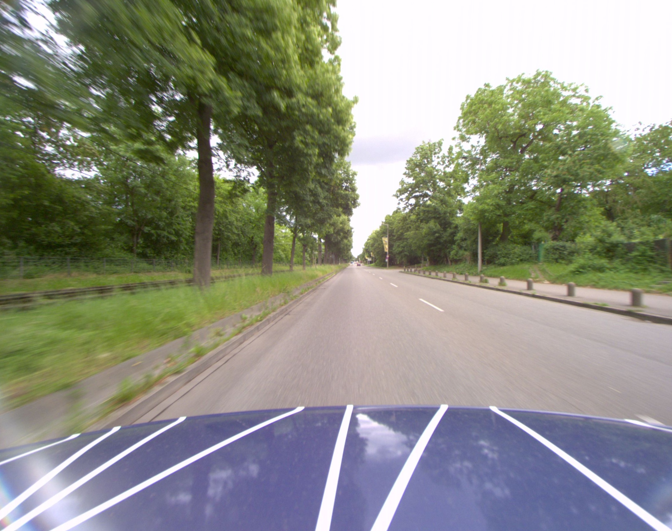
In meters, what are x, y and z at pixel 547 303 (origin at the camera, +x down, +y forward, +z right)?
(1.50, 10.64, 8.44)

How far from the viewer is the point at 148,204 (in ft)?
81.7

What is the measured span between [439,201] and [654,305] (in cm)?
3142

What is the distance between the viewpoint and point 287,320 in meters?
8.45

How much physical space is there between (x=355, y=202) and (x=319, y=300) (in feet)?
18.5

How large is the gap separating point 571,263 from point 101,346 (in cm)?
2203

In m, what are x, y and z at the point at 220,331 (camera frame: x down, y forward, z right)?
(1.36, 5.87, -2.34)

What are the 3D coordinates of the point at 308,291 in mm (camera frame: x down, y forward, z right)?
(1388, 14944, -1424)

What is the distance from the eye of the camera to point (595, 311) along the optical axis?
27.7ft

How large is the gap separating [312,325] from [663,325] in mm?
8844

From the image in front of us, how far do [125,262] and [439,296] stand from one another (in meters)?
25.3

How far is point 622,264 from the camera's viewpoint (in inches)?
526

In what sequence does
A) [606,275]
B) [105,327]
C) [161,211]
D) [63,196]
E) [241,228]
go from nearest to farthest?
[105,327], [606,275], [63,196], [161,211], [241,228]

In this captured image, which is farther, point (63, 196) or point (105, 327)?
point (63, 196)

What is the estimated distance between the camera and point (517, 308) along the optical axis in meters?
9.66

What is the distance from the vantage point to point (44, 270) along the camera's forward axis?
1786 cm

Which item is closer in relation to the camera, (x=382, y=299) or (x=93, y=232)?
(x=382, y=299)

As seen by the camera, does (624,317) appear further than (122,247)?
No

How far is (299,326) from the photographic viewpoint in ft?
25.2

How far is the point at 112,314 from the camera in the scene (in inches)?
208

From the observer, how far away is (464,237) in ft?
103

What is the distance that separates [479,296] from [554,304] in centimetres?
303

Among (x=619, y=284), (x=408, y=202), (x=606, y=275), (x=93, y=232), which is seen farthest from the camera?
(x=408, y=202)
